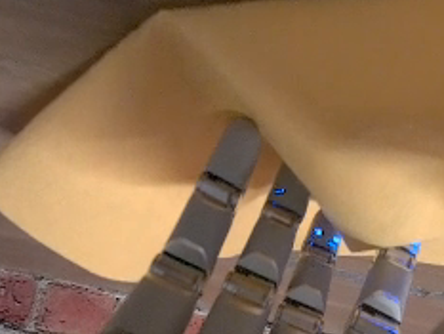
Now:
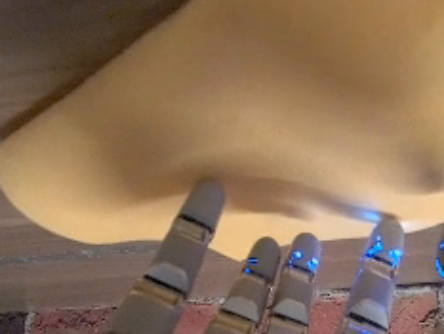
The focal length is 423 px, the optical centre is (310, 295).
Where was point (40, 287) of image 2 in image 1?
out of view
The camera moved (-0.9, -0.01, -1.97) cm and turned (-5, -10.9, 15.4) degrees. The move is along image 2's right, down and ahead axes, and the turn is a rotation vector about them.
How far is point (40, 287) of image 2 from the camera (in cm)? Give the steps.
Same point in image 1: out of view, so can't triangulate
Depth ≈ 45.1 cm
